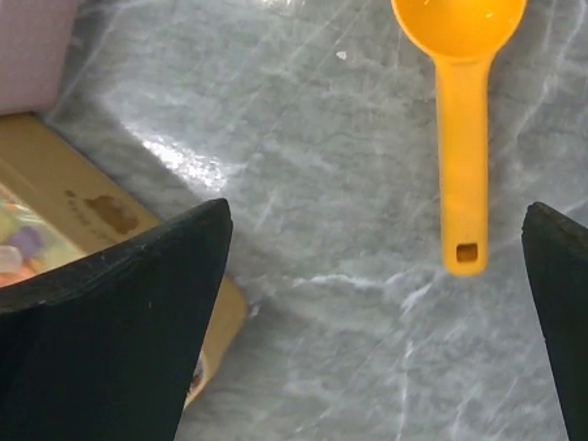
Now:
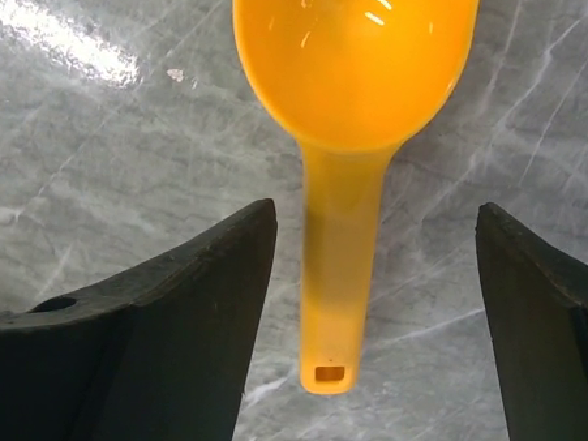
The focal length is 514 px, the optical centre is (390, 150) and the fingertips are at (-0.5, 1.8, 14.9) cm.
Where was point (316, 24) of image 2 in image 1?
out of view
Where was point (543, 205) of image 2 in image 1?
out of view
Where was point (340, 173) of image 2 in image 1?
[460, 76]
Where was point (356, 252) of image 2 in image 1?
[476, 140]
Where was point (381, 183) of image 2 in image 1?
[486, 83]
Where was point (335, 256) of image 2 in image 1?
[463, 144]
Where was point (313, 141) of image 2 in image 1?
[440, 56]
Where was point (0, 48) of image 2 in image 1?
[237, 55]
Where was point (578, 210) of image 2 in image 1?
out of view
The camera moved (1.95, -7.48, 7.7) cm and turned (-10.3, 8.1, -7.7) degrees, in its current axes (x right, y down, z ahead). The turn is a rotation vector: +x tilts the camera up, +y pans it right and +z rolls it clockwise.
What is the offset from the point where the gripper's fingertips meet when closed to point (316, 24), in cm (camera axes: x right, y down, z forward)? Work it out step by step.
In image 1: out of view, so can't triangulate
Depth ≈ 13.1 cm
Right of the camera = (x - centre x) * depth / focal length = (316 - 390) * 13.1 / 514 = -1.9 cm
Down from the camera = (y - centre y) * depth / focal length = (24 - 150) * 13.1 / 514 = -3.2 cm
Offset = (right, down, depth) - fingertips = (-1.9, -3.2, 13.1) - (-0.5, 1.8, 14.9) = (-1.4, -5.0, -1.8) cm
If I closed now, would that point be between the fingertips? no
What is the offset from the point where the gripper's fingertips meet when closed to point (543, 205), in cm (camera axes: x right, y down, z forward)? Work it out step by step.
In image 1: out of view, so can't triangulate
Depth ≈ 19.3 cm
Right of the camera = (x - centre x) * depth / focal length = (543 - 390) * 19.3 / 514 = 5.7 cm
Down from the camera = (y - centre y) * depth / focal length = (205 - 150) * 19.3 / 514 = 2.1 cm
Offset = (right, down, depth) - fingertips = (5.7, 2.1, 19.3) - (-0.5, 1.8, 14.9) = (6.2, 0.3, 4.4) cm
If I closed now, would that point be between the fingertips? no
